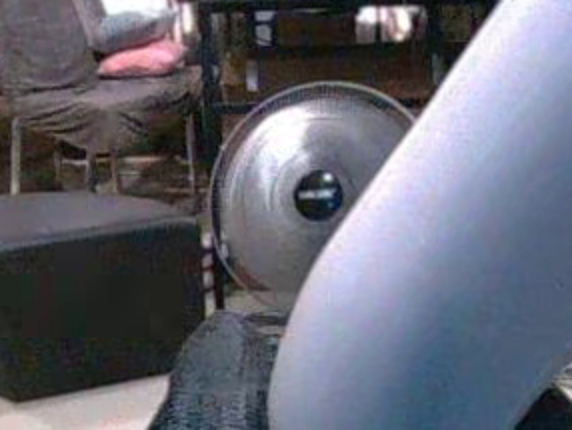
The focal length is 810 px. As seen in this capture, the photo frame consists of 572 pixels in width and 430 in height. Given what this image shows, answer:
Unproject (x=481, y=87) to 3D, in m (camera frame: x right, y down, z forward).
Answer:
(0.015, -0.010, 0.066)

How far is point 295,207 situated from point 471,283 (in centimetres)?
129.9

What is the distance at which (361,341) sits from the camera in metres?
0.065

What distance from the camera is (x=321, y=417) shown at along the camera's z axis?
66 mm

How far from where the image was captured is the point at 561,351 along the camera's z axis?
0.215 ft

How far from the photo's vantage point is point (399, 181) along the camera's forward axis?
0.068 meters

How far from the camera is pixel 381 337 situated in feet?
0.211

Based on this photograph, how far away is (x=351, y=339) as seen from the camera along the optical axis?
6.6 centimetres

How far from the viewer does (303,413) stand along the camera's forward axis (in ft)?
0.222

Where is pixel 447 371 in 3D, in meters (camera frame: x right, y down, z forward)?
(0.013, 0.012, 0.063)

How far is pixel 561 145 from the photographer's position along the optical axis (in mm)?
61

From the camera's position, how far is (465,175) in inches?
2.51

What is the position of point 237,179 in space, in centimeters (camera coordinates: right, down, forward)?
(-8.4, -5.8, 139.9)
